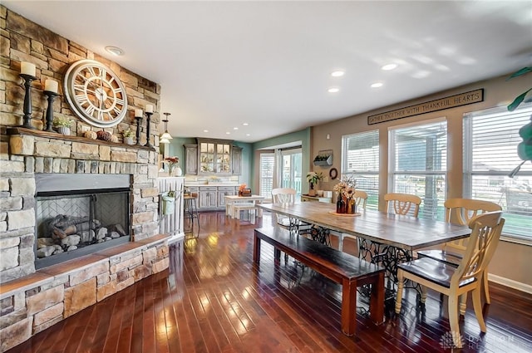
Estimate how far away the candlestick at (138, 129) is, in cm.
302.7
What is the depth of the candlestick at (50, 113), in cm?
210.2
